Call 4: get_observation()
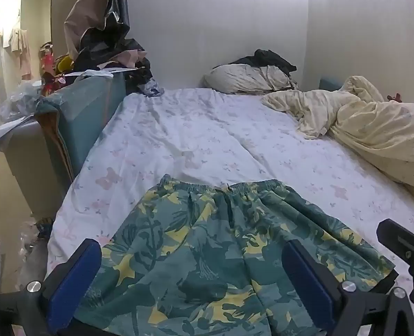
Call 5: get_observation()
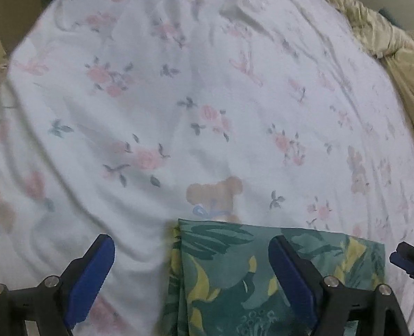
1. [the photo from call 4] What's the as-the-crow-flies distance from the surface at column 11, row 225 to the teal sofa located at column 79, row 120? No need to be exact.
Looks like 96 cm.
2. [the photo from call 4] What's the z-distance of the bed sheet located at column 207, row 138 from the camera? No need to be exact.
The camera is 74 cm from the bed sheet located at column 207, row 138.
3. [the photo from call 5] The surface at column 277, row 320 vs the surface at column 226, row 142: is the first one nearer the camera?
Yep
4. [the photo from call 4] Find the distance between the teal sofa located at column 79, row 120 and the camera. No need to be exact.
The camera is 46 cm from the teal sofa located at column 79, row 120.
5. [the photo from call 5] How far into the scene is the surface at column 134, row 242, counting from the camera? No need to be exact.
I'd estimate 13 cm.
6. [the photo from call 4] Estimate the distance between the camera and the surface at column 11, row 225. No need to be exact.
Maybe 79 cm.
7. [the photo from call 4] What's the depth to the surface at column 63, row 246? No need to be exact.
It's 29 cm away.
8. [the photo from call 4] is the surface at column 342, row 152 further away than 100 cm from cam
Nope
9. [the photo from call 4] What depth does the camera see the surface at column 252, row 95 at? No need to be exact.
141 cm.
